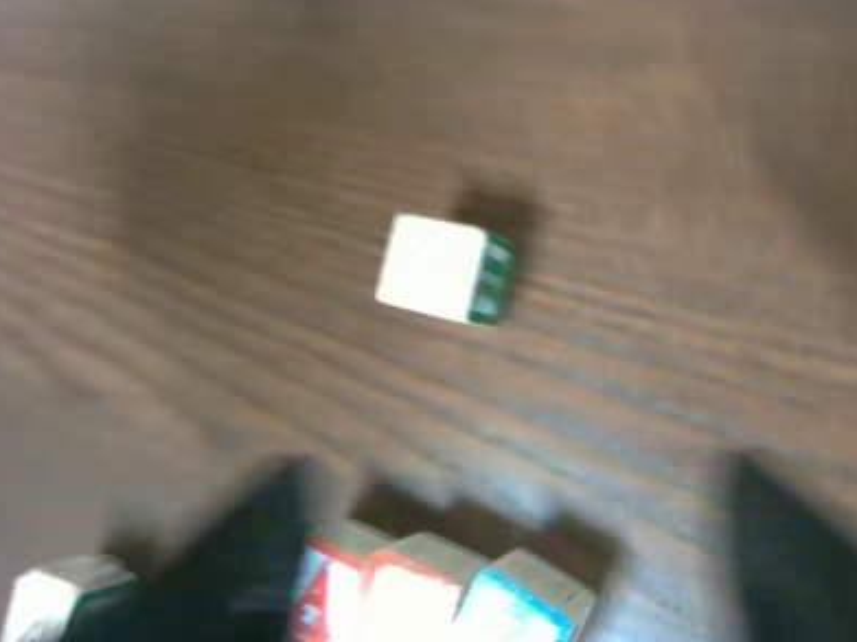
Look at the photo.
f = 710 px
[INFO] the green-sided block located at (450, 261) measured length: 4.4 centimeters
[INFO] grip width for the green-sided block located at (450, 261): 2.9 centimeters
